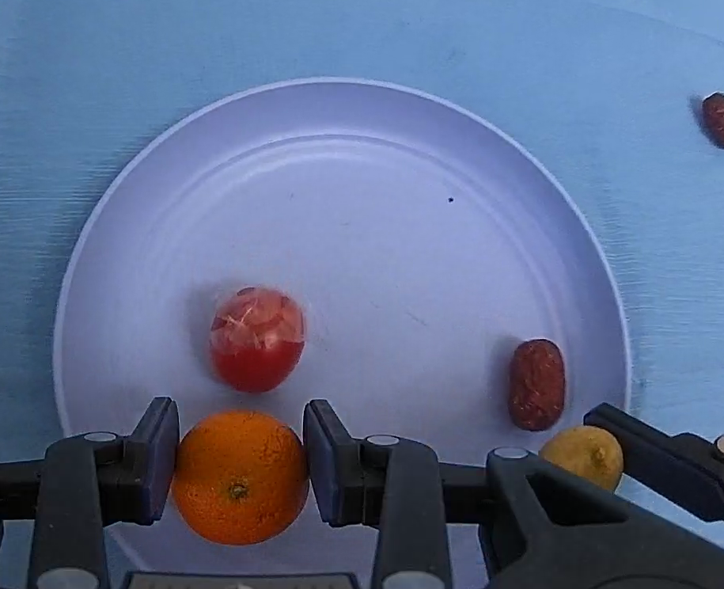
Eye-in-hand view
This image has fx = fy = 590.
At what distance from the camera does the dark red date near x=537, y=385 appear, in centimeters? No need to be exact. 21 centimeters
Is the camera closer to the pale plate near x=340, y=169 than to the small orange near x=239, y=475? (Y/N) N
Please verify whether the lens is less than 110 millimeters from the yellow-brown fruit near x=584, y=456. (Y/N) N
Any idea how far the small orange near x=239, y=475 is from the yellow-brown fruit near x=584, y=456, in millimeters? 96 millimeters
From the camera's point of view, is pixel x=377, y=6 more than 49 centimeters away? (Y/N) N
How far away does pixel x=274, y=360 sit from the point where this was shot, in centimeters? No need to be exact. 18 centimeters
